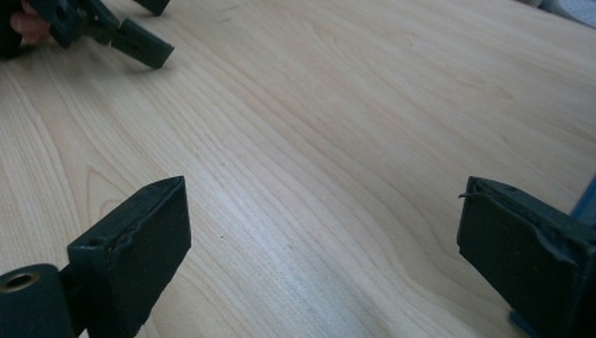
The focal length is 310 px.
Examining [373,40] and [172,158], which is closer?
[172,158]

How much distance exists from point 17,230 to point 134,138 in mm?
80

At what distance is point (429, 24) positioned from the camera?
0.32 metres

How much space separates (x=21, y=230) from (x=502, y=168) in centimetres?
28.7

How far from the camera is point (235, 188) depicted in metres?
0.18

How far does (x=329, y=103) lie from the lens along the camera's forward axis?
235 mm

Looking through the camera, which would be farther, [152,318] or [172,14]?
[172,14]

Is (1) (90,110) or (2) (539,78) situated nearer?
(1) (90,110)

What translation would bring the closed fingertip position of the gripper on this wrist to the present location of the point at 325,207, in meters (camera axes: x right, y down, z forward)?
(0.008, 0.016, 0.065)

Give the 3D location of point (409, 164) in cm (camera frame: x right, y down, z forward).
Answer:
(7.4, -0.3, 20.0)

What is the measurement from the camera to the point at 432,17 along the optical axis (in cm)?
32.9

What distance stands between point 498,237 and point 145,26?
33.8 centimetres

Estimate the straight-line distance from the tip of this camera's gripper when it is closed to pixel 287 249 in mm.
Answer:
62

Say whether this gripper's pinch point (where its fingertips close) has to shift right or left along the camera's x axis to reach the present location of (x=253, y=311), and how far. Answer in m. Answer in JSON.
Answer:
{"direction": "left", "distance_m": 0.029}

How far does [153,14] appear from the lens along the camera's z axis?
312 mm

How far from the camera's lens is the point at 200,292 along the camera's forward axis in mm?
147

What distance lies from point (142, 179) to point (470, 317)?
19.3cm

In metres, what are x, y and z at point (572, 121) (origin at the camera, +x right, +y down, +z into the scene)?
(0.208, -0.035, 0.229)

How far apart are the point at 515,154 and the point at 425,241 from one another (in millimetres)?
102

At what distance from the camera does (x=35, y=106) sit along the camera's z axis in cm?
22.2

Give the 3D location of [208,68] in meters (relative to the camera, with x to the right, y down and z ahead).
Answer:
(-0.075, -0.085, 0.258)

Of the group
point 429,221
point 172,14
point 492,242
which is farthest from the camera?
point 172,14

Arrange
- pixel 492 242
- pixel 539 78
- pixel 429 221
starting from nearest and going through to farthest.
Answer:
pixel 492 242, pixel 429 221, pixel 539 78

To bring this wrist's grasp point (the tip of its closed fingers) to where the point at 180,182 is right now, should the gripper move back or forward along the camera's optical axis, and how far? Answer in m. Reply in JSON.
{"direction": "back", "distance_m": 0.027}

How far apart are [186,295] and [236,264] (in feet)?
0.09

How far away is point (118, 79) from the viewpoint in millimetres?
245

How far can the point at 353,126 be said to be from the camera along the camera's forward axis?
22.0 cm
